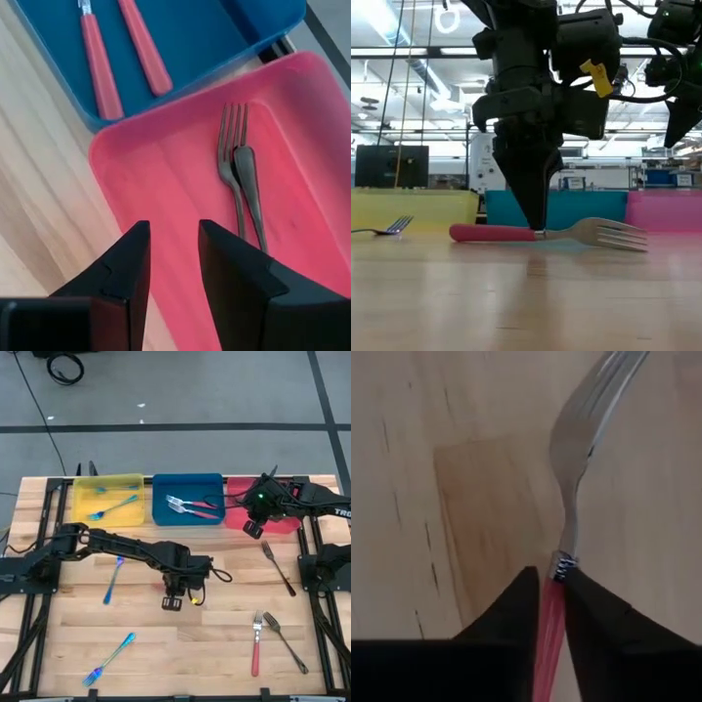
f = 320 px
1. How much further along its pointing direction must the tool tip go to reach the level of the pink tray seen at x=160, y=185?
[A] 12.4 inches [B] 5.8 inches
[B]
